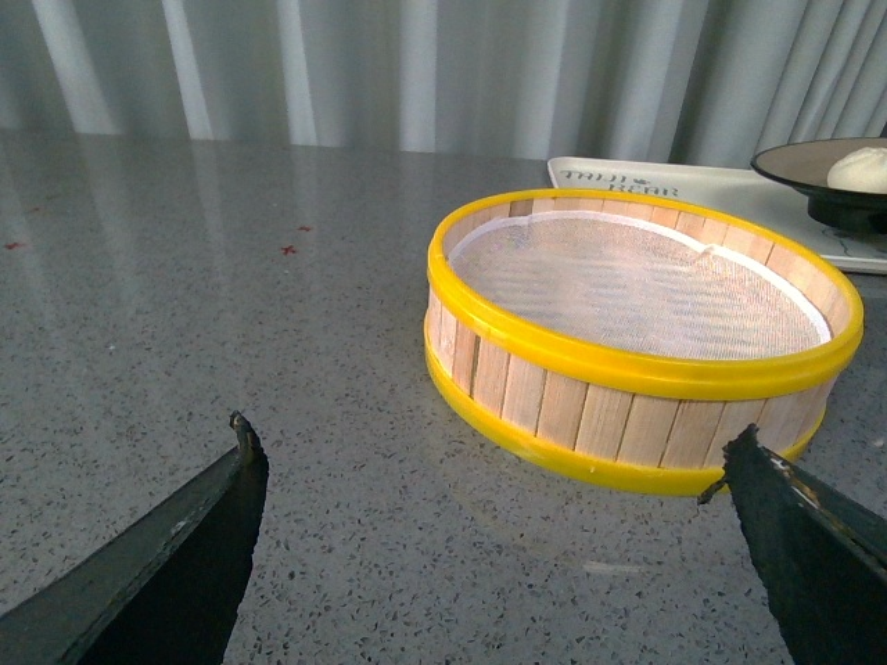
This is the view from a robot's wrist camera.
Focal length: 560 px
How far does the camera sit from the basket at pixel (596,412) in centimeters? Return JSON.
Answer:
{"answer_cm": 22.3}
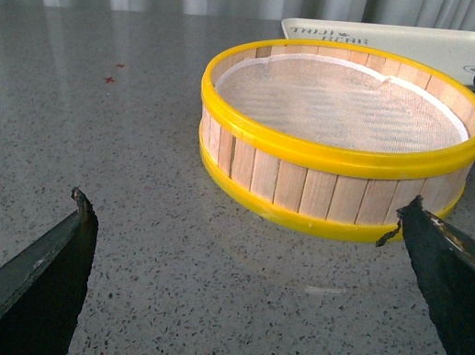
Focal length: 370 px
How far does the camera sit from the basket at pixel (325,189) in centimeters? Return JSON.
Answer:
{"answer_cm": 22.1}
